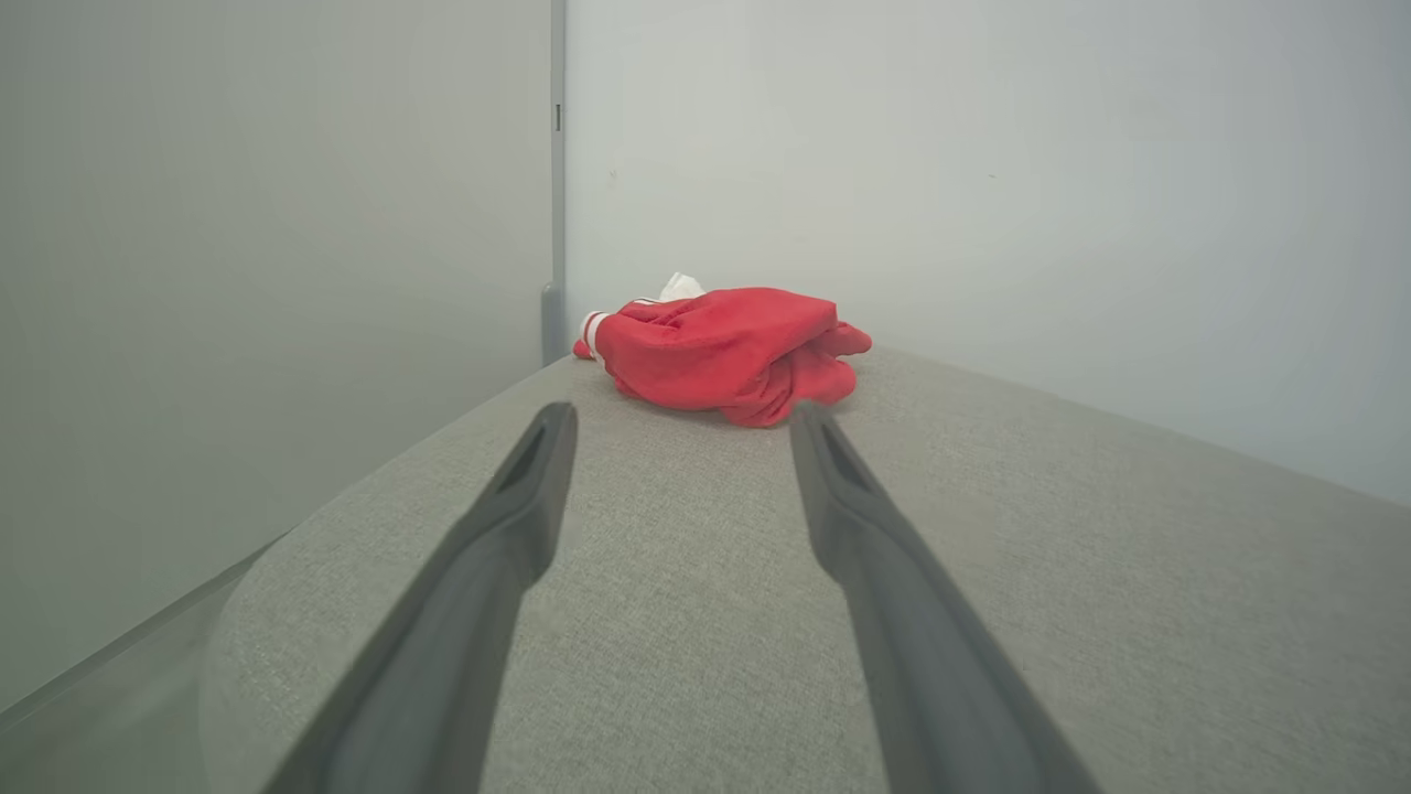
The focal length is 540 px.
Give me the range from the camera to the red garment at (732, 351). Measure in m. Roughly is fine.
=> 0.35
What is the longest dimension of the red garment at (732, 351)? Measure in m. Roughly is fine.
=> 0.19
